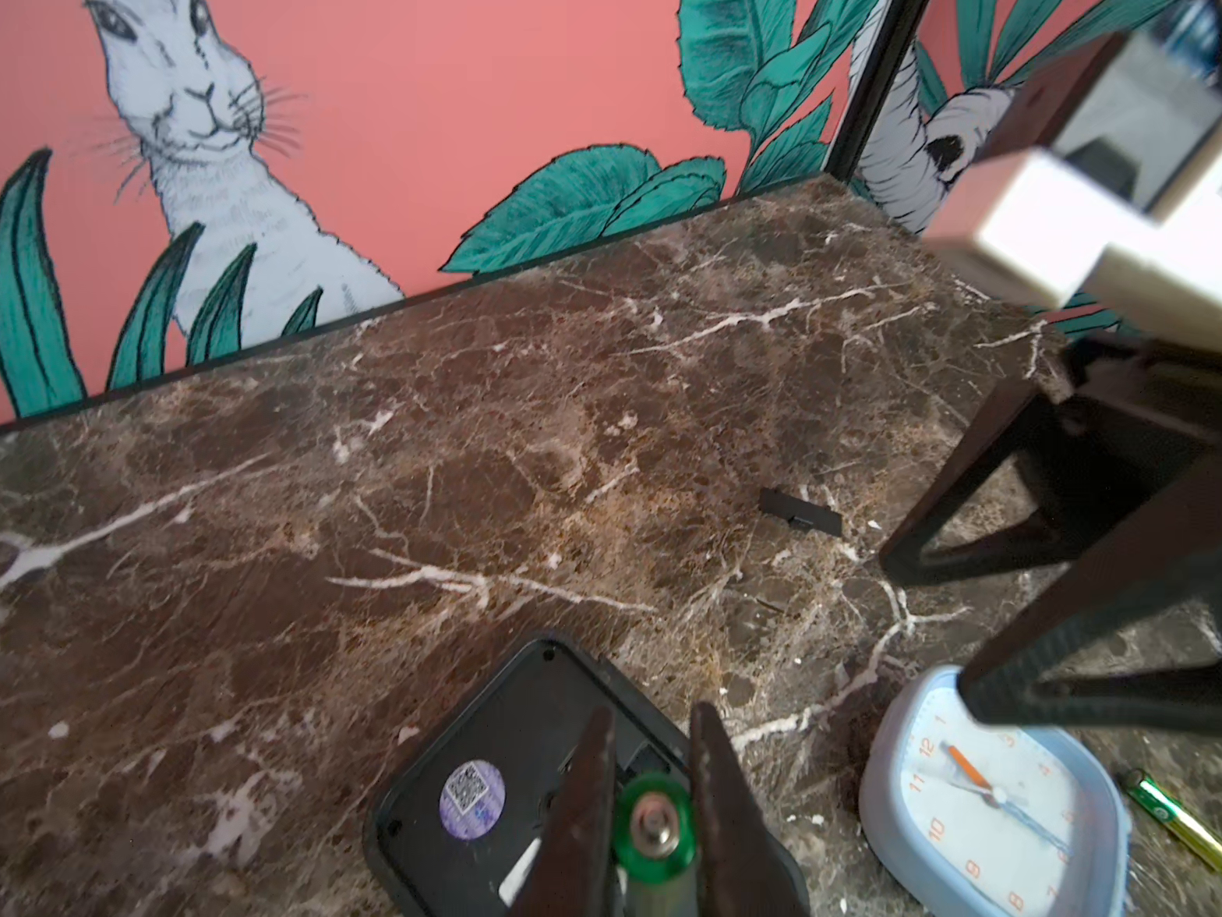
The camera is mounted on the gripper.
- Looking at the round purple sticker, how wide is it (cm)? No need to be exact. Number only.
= 2
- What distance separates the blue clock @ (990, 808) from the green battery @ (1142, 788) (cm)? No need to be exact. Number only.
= 11
